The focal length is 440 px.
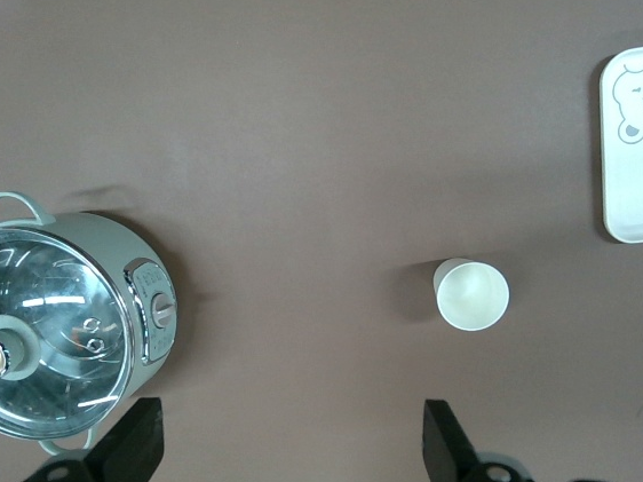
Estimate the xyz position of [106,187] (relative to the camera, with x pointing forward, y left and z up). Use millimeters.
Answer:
(578, 280, 70)

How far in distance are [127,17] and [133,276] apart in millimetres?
318

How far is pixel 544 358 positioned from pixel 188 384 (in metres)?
0.480

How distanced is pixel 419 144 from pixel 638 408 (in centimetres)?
44.8

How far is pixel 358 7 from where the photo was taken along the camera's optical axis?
20.63 inches

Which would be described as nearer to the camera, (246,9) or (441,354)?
(246,9)

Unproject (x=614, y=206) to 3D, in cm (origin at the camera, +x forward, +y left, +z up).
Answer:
(53.1, -35.3, 4.1)

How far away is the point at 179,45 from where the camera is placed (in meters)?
0.545

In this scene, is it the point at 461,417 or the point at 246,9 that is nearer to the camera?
the point at 246,9

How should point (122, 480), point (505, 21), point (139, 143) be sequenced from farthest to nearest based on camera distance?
point (139, 143), point (505, 21), point (122, 480)

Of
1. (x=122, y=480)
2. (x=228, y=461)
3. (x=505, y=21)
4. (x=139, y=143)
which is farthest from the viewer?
(x=228, y=461)

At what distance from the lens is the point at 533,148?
532mm

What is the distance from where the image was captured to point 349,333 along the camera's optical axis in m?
0.583

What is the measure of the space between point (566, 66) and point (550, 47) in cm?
2.9

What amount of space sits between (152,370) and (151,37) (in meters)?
0.405

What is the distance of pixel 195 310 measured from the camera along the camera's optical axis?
59.5cm

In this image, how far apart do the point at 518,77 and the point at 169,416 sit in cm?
63.6

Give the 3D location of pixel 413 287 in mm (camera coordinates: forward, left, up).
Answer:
(569, -118, -61)

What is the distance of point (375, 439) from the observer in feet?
1.978

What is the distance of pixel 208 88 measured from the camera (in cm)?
55.0

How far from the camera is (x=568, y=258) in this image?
21.58 inches

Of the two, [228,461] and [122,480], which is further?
[228,461]

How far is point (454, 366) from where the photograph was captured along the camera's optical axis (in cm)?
57.9
